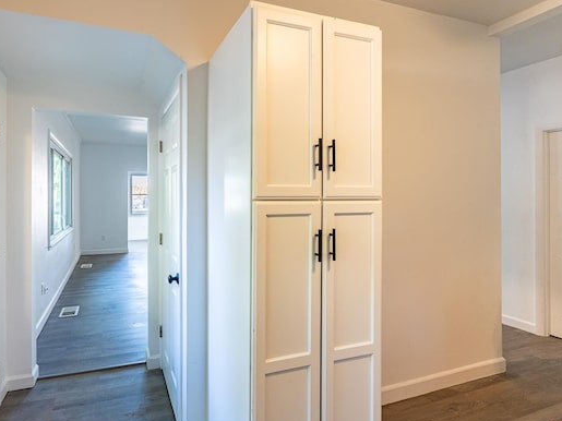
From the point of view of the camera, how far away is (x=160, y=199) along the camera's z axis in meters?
2.97

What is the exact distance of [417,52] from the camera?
260 cm

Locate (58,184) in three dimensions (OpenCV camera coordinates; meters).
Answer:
(-3.40, -0.39, 5.24)

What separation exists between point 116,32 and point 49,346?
2.97 meters

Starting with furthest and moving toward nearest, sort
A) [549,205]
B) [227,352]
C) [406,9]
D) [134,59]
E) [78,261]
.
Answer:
[78,261] > [549,205] > [406,9] > [134,59] > [227,352]

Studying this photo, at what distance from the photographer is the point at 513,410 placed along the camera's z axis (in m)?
2.40

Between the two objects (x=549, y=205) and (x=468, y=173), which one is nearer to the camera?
(x=468, y=173)

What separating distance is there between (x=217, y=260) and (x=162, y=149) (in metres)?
1.52

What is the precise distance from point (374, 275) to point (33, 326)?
8.48 feet

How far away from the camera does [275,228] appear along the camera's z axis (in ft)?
4.51

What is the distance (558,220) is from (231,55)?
12.5 feet

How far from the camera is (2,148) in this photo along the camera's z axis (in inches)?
93.0

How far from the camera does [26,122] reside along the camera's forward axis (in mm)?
2490

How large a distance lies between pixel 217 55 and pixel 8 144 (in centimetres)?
177

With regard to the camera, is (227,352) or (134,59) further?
(134,59)

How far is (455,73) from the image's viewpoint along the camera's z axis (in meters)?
2.75

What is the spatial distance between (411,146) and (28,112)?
279 centimetres

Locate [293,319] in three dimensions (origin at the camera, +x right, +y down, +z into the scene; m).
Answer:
(0.05, 0.44, 1.41)

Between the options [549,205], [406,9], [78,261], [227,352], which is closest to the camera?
[227,352]

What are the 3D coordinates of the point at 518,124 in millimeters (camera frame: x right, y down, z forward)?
(2553, -921, 3903)

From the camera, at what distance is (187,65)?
76.3 inches

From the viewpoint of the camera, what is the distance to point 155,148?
2965 millimetres
